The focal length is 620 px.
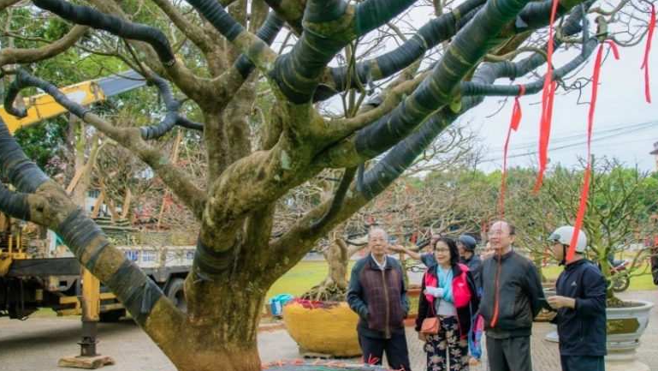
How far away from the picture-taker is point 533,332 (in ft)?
37.2

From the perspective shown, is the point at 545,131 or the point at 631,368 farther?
the point at 631,368

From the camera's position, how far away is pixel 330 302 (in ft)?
29.3

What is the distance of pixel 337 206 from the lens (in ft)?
10.8

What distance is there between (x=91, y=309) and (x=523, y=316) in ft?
22.3

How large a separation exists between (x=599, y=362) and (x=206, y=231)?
10.8 feet

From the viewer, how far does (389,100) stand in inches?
113

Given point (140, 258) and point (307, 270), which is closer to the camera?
point (140, 258)

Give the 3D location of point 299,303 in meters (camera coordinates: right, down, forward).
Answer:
(-0.42, 1.72, 9.07)

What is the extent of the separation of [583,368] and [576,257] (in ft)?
2.88

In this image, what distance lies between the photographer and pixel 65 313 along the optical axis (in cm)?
1357

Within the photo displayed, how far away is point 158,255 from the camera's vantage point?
13.1 m

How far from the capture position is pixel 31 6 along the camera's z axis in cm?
932

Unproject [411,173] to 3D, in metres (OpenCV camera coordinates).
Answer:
(1.59, -0.23, 11.92)

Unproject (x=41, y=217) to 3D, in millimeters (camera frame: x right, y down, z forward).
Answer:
(-1533, 169, 3383)

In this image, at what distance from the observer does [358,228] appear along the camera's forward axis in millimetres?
12403

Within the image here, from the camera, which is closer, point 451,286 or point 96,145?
point 451,286

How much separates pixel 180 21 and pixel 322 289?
652 cm

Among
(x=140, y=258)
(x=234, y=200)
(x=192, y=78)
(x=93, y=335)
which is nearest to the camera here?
(x=234, y=200)

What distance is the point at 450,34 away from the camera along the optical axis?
2.99 metres

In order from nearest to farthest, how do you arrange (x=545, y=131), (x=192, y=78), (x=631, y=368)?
(x=545, y=131), (x=192, y=78), (x=631, y=368)

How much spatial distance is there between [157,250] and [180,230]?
2.41 m

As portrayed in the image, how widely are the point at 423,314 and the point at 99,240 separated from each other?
11.5 ft
